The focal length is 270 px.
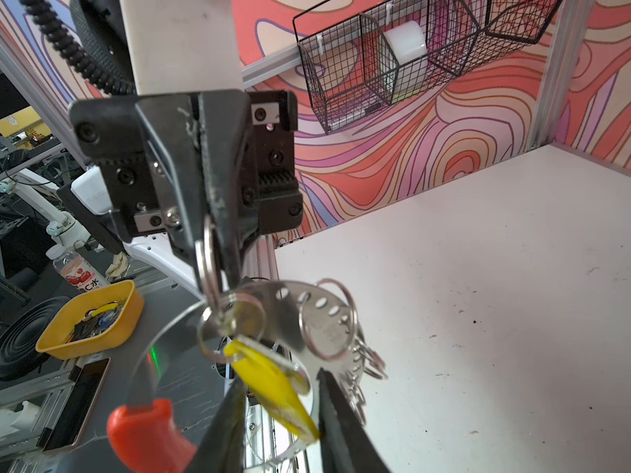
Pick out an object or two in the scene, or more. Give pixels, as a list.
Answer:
- keyring (324, 327)

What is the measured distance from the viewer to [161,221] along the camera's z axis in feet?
0.44

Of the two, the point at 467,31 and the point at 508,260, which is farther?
the point at 467,31

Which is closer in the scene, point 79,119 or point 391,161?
point 79,119

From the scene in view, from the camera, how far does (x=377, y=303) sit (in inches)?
20.51

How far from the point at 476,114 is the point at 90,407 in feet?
3.48

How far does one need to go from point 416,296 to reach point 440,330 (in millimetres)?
68

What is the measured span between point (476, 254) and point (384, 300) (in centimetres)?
19.4

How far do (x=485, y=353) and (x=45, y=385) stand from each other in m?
0.90

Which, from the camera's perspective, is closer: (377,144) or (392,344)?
(392,344)

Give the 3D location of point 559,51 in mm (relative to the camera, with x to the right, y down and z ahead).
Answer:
(510, -370, 648)

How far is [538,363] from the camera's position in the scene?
40.7cm

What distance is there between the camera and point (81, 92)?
0.46 metres

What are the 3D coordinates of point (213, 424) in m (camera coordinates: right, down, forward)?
(-0.027, 0.046, 0.067)

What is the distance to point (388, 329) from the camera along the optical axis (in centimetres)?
48.2

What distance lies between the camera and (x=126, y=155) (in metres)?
0.11

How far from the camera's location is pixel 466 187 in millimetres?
694

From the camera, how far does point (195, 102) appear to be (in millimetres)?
100
